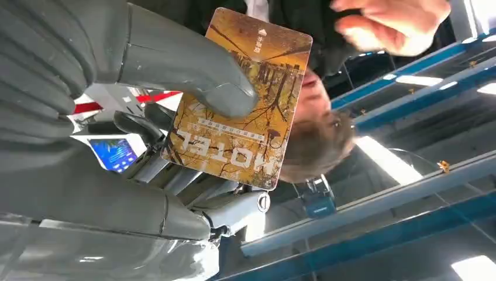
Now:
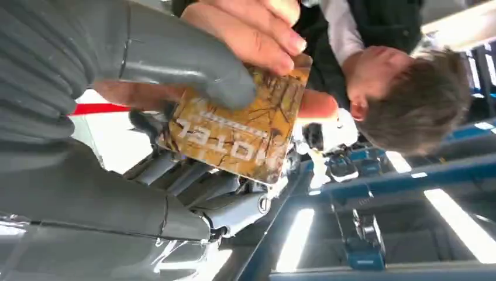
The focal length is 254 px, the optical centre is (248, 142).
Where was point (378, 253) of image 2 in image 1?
[329, 199]
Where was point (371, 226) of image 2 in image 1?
[320, 178]
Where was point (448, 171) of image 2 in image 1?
[370, 120]
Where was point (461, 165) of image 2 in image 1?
[378, 113]
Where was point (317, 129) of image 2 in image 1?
hidden
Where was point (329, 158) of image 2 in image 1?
hidden
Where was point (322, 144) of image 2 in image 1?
hidden
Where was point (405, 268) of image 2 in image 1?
[351, 206]
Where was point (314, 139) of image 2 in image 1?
hidden
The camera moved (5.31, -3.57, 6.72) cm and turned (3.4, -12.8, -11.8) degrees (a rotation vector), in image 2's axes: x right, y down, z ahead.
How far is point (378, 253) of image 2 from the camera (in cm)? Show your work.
In image 1: (329, 199)
Lens distortion: small
Corrected for the turn = (329, 199) rotated by (-3.4, 12.8, 11.8) degrees = (382, 245)
Disparity in y = 245 - 253 = -8 px, too small to triangulate
Estimated depth ≈ 181.3 cm
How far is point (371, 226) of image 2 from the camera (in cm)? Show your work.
In image 1: (320, 178)
Lens distortion: small
Corrected for the turn = (320, 178) rotated by (-3.4, 12.8, 11.8) degrees = (376, 219)
Disparity in y = 219 - 226 = -7 px, too small to triangulate
Estimated depth ≈ 190.3 cm
